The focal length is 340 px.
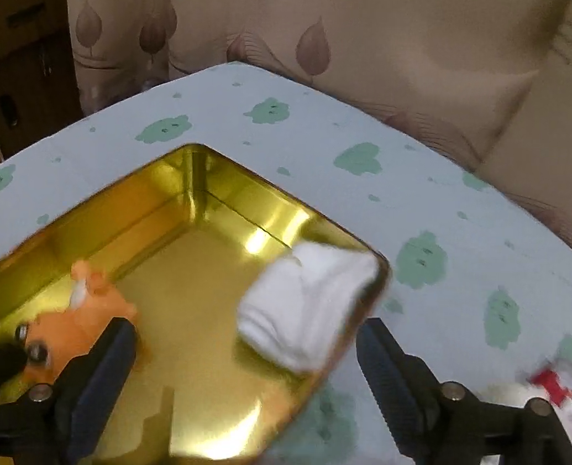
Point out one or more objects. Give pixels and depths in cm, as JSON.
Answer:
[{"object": "gold metal tin", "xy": [160, 183], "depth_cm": 24.2}, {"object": "folded white sock", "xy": [309, 304], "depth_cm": 18.8}, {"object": "orange squishy toy", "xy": [83, 321], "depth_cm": 15.0}]

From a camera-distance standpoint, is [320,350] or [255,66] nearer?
[320,350]

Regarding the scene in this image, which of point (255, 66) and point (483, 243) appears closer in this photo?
point (483, 243)

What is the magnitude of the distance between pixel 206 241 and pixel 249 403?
12.1cm

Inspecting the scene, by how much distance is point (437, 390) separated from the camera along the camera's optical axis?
0.08 m

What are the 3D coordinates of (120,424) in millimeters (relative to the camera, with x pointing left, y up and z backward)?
(89, -109, -152)

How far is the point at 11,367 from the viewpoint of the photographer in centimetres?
9.9

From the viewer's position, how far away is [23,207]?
23.6 cm

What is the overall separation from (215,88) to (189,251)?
271 mm

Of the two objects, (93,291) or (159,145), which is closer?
(93,291)

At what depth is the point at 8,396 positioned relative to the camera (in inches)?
5.41

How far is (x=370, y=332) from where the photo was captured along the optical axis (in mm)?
104

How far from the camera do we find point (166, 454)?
0.485ft

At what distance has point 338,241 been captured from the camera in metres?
0.22

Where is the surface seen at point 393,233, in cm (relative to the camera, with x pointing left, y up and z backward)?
(-9.4, -0.1, -28.9)

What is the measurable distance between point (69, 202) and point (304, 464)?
0.27 meters

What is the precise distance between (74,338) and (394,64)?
1.314 feet

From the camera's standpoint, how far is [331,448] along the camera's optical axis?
0.543 ft
